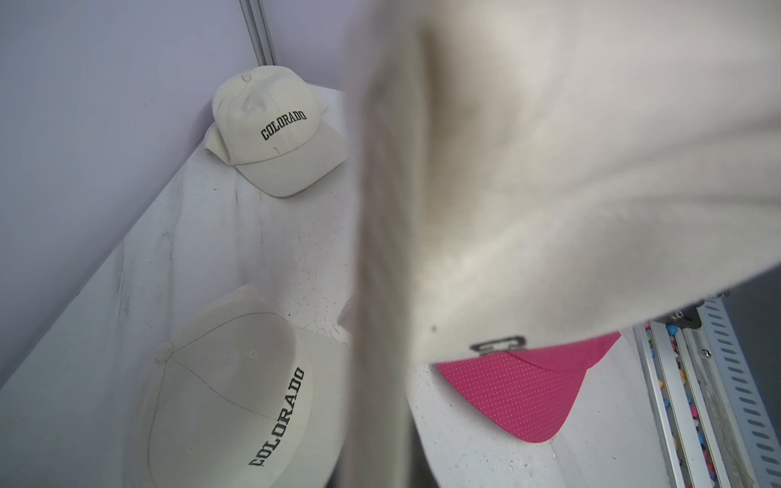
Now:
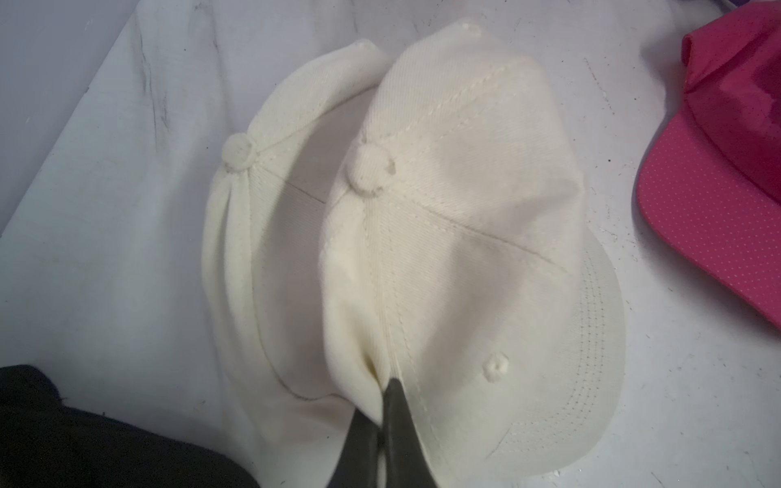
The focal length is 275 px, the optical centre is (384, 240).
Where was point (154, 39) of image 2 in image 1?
[131, 256]
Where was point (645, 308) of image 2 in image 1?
[434, 420]
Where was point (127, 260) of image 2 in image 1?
[75, 416]
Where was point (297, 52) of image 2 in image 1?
[223, 259]
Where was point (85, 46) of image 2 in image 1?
[85, 263]
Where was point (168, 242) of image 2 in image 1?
[108, 400]
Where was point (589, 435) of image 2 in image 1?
out of view
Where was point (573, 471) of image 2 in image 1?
out of view
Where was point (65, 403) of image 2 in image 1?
out of view
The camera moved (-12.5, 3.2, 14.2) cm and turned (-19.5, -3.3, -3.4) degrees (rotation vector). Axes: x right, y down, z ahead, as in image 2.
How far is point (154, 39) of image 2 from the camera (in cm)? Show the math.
In image 1: (131, 256)
Lens distortion: small, but non-square pixels can throw off triangulation
Depth ≈ 23.1 cm
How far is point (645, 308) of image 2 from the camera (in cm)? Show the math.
In image 1: (434, 420)
Lens distortion: small, but non-square pixels can throw off triangulation
Depth ≈ 19.9 cm
